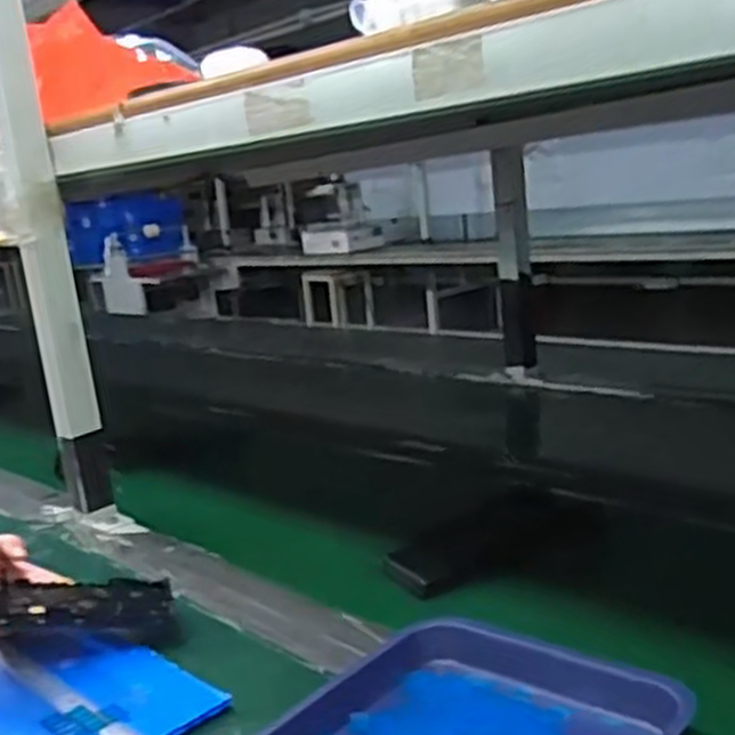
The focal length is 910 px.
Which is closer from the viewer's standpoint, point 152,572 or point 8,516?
point 152,572

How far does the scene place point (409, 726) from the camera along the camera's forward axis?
620 millimetres

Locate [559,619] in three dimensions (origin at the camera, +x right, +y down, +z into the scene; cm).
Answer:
(19.4, 25.6, 91.5)

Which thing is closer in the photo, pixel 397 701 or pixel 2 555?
pixel 397 701

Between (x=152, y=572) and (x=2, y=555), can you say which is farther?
(x=152, y=572)

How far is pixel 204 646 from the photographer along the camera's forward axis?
0.76m

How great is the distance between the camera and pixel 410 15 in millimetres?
662

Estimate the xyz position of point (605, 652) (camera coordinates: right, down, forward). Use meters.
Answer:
(0.240, 0.289, 0.910)

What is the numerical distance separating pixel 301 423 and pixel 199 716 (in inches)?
45.19

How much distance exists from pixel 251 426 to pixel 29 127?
0.88m

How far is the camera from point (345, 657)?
705 millimetres

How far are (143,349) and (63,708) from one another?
7.076 ft

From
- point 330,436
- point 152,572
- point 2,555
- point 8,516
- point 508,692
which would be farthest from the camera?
point 330,436

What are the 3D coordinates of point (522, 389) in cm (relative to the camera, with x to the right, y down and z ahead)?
(30.0, 4.8, 179.4)

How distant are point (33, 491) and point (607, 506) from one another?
786mm

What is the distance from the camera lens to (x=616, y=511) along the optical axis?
94.4cm

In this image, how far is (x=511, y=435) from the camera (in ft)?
6.02

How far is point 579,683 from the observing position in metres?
0.61

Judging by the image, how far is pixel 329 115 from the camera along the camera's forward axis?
69.8 centimetres

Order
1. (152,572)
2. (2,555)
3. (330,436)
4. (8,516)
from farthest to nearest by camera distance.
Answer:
(330,436)
(8,516)
(152,572)
(2,555)

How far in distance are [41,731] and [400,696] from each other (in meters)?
0.27

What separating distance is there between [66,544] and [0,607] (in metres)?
0.29

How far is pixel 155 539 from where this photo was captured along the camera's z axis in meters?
1.03
